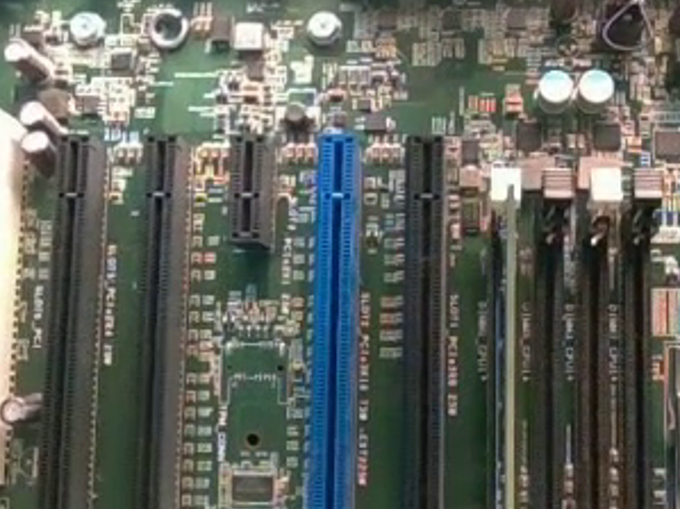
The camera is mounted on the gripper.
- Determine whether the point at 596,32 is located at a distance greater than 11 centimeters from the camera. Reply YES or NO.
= YES
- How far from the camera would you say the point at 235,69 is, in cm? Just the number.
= 22.8
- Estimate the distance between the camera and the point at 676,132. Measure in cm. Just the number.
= 20.8
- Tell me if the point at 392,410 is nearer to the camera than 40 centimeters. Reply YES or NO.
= YES
